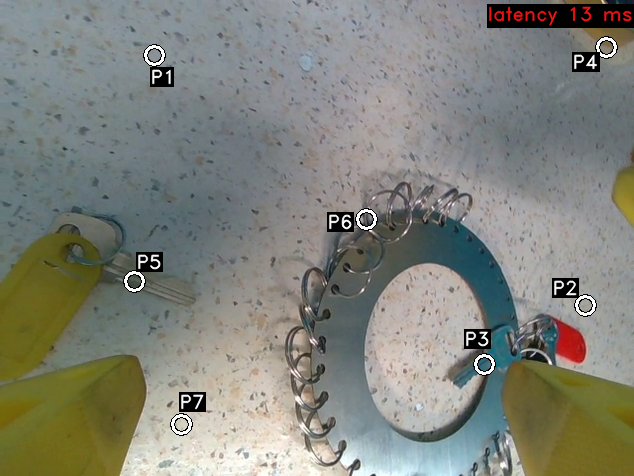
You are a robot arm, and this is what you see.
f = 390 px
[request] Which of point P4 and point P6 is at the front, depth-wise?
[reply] Point P6.
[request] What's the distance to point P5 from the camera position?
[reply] 5.3 inches.
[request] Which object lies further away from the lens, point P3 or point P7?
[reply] Point P3.
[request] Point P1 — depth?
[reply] 5.8 inches.
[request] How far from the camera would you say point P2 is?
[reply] 10.5 inches.
